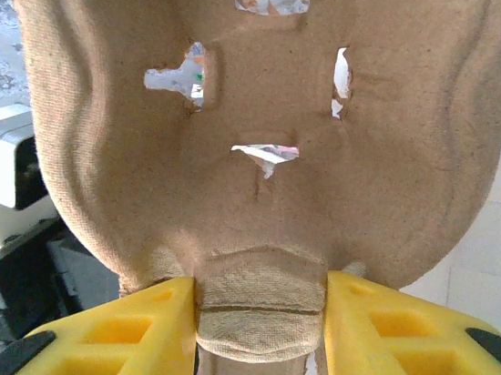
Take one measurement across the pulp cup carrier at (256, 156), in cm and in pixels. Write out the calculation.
Physical span ≈ 10.4 cm
Edge pixels: (40, 156), (499, 156)
Span in pixels = 499 − 40 = 459 px
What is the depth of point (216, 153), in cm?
11.5
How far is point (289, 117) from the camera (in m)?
0.12
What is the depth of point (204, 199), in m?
0.10
